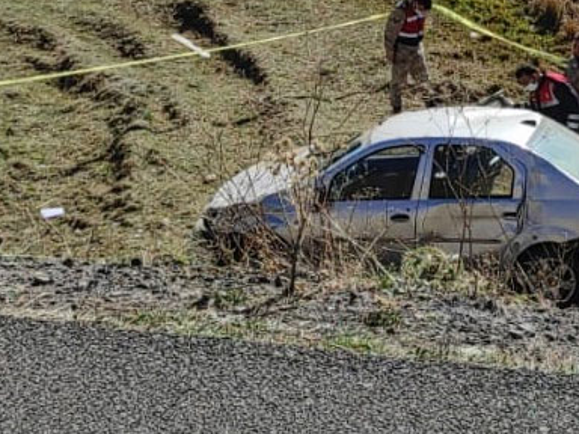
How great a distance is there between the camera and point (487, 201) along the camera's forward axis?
10.6 metres

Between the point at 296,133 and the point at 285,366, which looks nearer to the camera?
the point at 285,366

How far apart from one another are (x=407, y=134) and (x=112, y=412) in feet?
22.2

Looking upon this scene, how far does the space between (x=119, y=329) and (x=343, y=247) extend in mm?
2282

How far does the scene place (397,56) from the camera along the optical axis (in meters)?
15.3

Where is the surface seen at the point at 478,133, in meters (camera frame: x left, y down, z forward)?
(-1.40, -0.62, 10.71)

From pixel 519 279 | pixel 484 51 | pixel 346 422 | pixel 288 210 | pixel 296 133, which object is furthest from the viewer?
pixel 484 51

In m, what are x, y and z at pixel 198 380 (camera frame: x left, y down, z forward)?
(0.29, 0.53, 4.54)

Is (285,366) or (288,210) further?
(288,210)

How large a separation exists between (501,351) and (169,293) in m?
1.37

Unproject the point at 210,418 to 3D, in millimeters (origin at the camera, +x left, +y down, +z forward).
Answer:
(241, 613, 4316)

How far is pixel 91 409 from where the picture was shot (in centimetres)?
435

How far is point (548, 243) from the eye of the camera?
10496 millimetres

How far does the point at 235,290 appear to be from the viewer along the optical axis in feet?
18.5

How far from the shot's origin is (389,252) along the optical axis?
32.4 feet

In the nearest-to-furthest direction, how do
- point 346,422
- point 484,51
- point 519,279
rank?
point 346,422
point 519,279
point 484,51

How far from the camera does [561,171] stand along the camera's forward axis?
10513 millimetres

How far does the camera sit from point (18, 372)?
15.0ft

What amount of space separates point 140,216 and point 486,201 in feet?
10.8

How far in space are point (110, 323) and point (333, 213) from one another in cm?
535

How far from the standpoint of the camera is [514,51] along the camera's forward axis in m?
17.5

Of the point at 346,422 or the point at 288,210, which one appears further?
the point at 288,210

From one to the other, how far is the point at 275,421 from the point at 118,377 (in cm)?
58
